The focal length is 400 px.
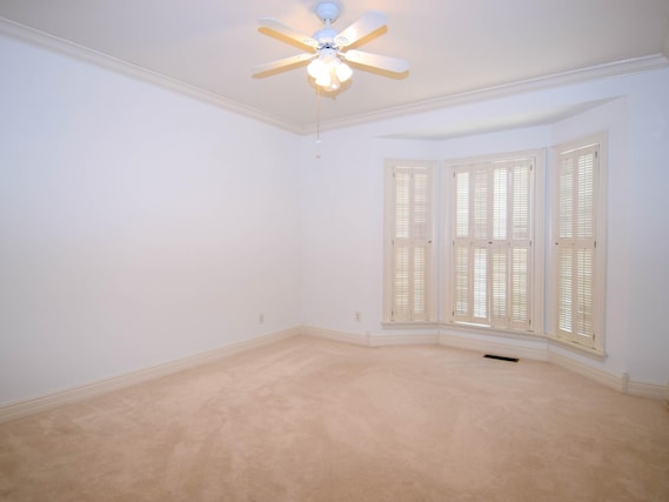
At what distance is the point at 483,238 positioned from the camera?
4.63 meters

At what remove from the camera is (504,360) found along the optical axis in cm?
431

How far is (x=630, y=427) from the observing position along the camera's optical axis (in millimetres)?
2805

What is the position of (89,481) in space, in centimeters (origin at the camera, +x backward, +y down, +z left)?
(-209, 124, 132)

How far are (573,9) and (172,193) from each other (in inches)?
136

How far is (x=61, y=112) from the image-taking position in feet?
9.76

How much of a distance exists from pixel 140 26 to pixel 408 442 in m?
3.36

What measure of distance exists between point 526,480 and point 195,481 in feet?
5.85

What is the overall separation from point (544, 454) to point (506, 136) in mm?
3293

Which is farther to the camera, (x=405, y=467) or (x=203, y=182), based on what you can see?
(x=203, y=182)

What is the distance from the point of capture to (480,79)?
12.3 feet

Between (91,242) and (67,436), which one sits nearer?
(67,436)

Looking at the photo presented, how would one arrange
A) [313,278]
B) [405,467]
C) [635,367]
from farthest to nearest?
[313,278], [635,367], [405,467]

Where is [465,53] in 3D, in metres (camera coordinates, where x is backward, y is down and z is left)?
(-3.22, -1.58, -1.04)

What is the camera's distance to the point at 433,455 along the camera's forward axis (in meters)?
2.40

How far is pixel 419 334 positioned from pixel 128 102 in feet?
13.0

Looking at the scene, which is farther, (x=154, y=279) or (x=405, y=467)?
(x=154, y=279)

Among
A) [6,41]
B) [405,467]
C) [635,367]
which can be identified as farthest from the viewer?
[635,367]

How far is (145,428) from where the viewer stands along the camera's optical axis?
105 inches

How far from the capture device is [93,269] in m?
3.16

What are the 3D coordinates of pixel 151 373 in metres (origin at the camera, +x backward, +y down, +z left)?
(-3.57, 1.12, 1.68)

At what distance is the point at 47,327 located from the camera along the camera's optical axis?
2.91 m

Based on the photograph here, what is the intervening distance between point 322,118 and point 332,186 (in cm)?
84
